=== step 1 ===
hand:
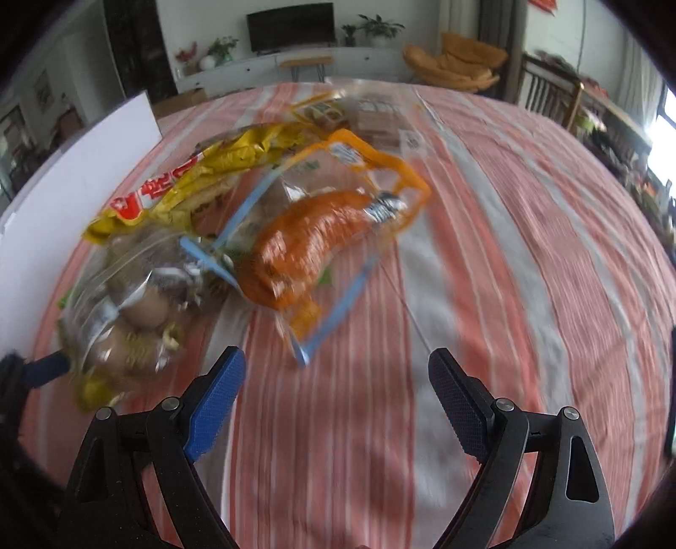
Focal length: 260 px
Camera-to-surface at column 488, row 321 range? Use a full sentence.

From the lens, the surface at column 488, row 321 is about 12.7 cm away.

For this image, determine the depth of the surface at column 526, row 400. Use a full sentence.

The z-distance from the camera to the surface at column 526, row 400 is 9.8 cm.

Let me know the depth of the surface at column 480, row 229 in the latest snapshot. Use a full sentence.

Seen from the camera, the surface at column 480, row 229 in the latest snapshot lies at a depth of 16.6 cm.

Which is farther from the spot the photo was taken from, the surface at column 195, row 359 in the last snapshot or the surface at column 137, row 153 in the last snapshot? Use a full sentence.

Between the surface at column 195, row 359 in the last snapshot and the surface at column 137, row 153 in the last snapshot, the object deeper in the scene is the surface at column 137, row 153 in the last snapshot.

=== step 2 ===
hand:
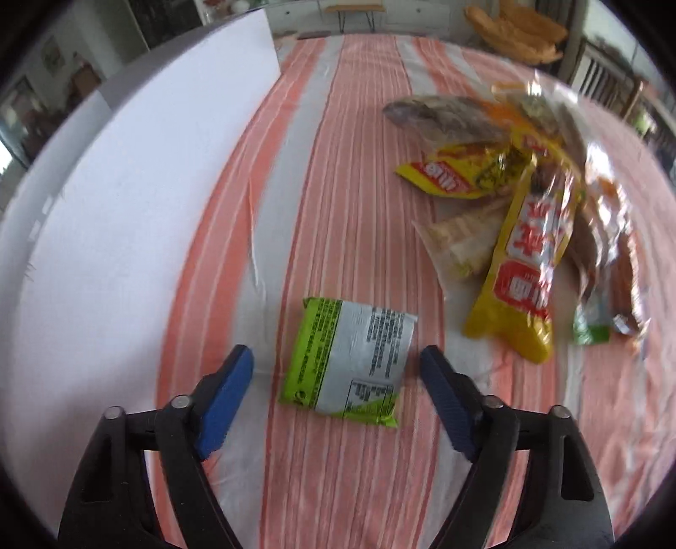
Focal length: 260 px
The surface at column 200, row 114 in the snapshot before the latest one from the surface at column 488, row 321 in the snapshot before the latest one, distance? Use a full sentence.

The straight-line distance between the surface at column 200, row 114 in the snapshot before the latest one and the surface at column 488, row 321 in the snapshot before the latest one is 54.0 cm.

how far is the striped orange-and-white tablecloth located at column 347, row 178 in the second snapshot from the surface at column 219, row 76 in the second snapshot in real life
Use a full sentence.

The segment joining the surface at column 219, row 76 in the second snapshot and the striped orange-and-white tablecloth located at column 347, row 178 in the second snapshot has a length of 13.3 cm.

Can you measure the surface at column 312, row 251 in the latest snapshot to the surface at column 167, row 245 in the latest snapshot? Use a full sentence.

Between the surface at column 312, row 251 in the latest snapshot and the surface at column 167, row 245 in the latest snapshot, the distance is 7.5 cm.

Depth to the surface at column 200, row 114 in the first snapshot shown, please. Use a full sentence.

The distance from the camera to the surface at column 200, row 114 in the first snapshot shown is 37.1 cm.

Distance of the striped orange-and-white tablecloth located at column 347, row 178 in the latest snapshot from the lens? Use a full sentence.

The striped orange-and-white tablecloth located at column 347, row 178 in the latest snapshot lies at roughly 11.9 cm from the camera.

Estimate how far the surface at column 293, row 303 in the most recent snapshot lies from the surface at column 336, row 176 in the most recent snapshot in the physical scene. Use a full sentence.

As the crow flies, the surface at column 336, row 176 in the most recent snapshot to the surface at column 293, row 303 in the most recent snapshot is 6.5 cm.

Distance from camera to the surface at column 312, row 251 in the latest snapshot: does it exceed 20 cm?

no

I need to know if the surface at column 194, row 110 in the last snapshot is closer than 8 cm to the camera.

no

